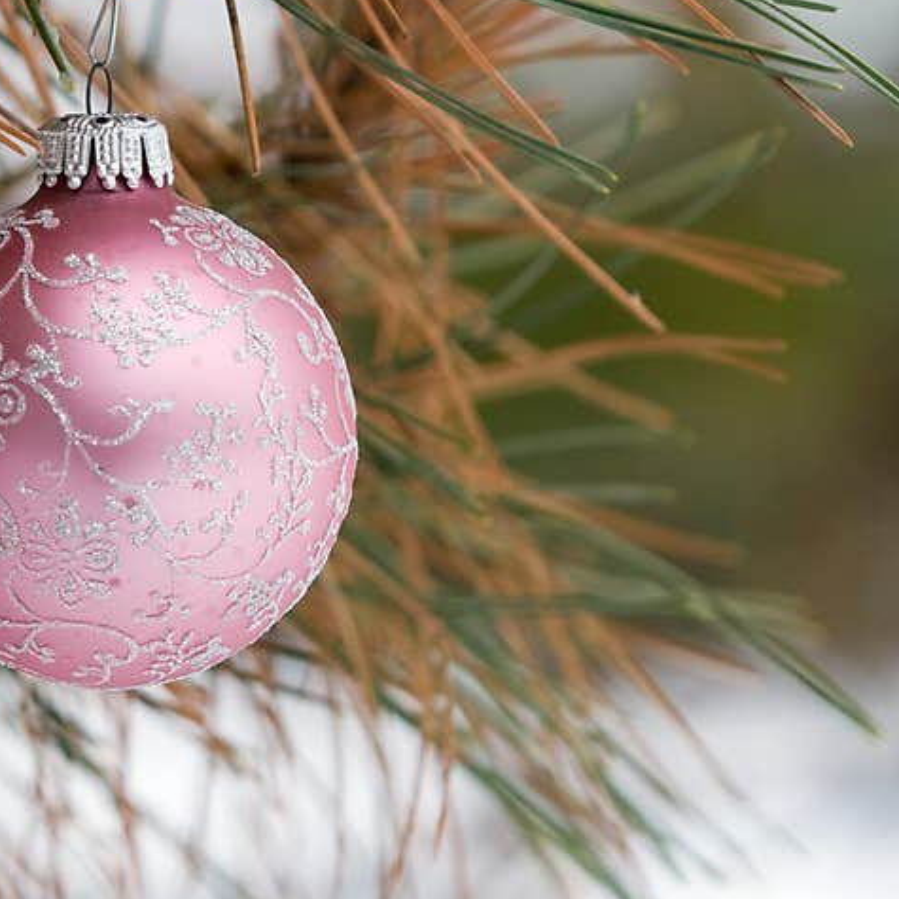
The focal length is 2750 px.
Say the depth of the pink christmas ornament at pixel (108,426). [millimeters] The camera is separated from the pink christmas ornament at pixel (108,426) by 363 mm.
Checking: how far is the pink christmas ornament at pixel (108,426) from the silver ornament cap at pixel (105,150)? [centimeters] The direct distance between the pink christmas ornament at pixel (108,426) and the silver ornament cap at pixel (105,150) works out to 4.1 cm.
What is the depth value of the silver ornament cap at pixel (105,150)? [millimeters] The silver ornament cap at pixel (105,150) has a depth from the camera of 378 mm.
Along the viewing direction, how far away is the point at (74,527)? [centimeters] The point at (74,527) sits 36.6 cm from the camera.
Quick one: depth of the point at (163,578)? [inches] The point at (163,578) appears at a camera distance of 14.6 in.
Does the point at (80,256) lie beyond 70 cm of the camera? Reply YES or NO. NO
